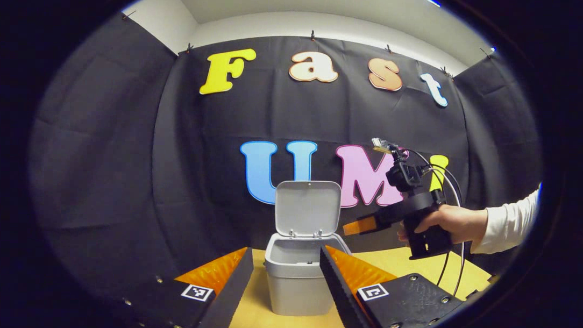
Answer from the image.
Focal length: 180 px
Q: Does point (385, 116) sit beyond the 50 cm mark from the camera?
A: yes
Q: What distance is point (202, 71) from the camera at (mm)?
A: 715 mm, roughly.
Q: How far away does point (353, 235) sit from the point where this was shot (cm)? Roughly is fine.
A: The depth is 75 cm.
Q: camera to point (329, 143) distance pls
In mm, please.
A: Somewhere near 722 mm.
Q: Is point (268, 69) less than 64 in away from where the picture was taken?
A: yes
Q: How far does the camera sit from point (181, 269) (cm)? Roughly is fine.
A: Close to 62 cm.
